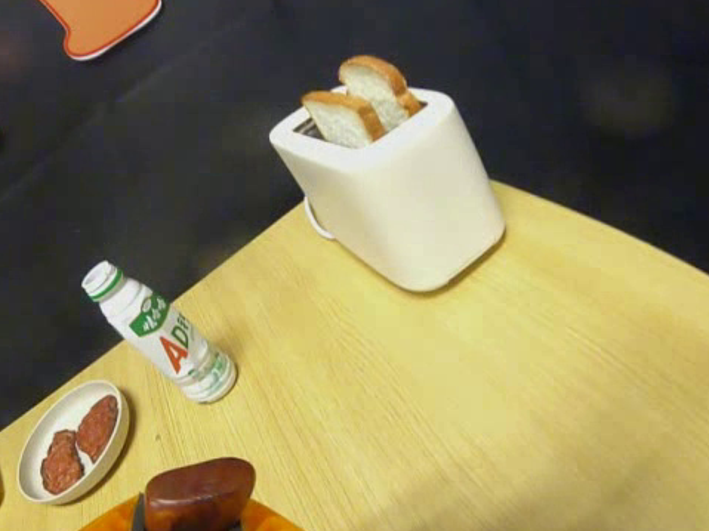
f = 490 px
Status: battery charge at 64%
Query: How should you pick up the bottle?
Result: Grip it gently around the middle and keep it upright so it doesn't get squashed or spill.
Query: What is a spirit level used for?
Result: Checking whether a surface is level
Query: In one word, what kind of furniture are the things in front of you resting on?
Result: Table
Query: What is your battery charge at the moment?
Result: It's at 64%.
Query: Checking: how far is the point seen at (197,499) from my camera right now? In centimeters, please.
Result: Approximately 10 cm.
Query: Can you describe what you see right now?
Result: I see a white toaster holding two slices of bread, a white bottle with a green and white cap, and a bowl with two reddish-brown pieces of food, with a shiny brown item at the bottom edge.
